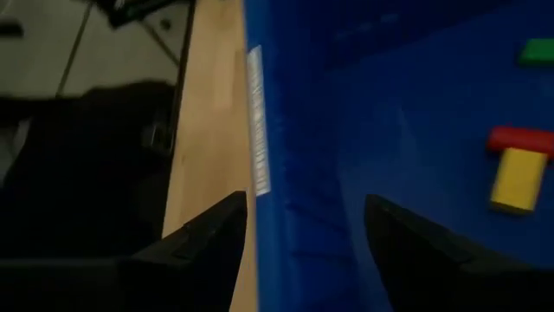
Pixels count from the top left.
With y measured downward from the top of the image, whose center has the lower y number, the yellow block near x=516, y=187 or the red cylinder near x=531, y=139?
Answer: The red cylinder.
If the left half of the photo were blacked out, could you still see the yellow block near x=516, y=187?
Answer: Yes.
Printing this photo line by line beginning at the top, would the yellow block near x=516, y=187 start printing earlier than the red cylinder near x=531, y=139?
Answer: No.
